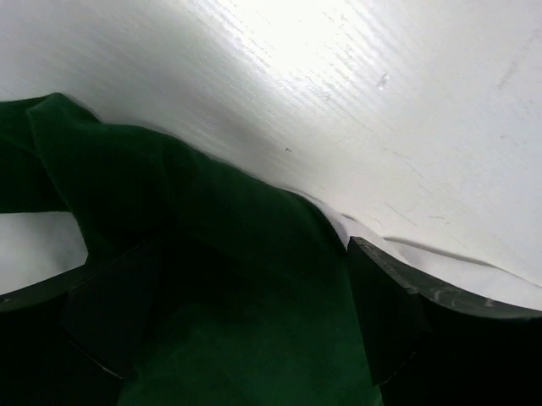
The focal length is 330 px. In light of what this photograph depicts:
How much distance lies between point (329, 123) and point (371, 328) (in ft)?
0.294

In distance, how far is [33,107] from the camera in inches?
4.59

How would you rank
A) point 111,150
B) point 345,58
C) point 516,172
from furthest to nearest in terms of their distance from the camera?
point 516,172 > point 345,58 > point 111,150

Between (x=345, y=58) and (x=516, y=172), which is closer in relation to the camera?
(x=345, y=58)

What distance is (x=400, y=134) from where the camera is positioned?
0.162 metres

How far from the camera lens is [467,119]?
0.165 metres

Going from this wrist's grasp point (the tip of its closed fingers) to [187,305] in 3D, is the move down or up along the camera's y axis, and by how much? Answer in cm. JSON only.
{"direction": "down", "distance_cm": 3.0}

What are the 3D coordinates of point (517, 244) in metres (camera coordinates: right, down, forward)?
(0.164, 0.025, 0.213)

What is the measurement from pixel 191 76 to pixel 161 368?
0.137 meters

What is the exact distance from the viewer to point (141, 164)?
0.123m

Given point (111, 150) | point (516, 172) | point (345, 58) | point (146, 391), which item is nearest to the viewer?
point (111, 150)

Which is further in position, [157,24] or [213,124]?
[213,124]

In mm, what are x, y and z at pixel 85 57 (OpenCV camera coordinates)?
(-68, -56, 124)

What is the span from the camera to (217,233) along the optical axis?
0.142 metres

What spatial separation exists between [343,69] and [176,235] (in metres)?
0.101

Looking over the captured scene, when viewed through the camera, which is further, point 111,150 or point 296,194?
point 296,194

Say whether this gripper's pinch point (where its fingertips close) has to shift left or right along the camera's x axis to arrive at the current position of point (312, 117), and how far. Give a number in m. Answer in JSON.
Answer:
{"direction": "right", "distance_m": 0.027}

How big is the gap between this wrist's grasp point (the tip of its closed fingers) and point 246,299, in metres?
0.031

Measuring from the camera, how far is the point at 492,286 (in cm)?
22.8

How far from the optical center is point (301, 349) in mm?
179

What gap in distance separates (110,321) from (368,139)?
13.3 centimetres

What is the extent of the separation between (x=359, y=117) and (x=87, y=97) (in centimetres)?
11.7

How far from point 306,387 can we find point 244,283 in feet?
0.273

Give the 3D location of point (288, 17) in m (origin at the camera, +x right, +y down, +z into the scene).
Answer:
(0.009, -0.074, 0.130)

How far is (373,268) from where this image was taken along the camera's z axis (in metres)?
0.112

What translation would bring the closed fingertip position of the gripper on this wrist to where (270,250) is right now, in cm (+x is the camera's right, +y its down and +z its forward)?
(0.8, 0.4, 0.2)

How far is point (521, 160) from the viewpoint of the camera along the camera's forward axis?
7.16 inches
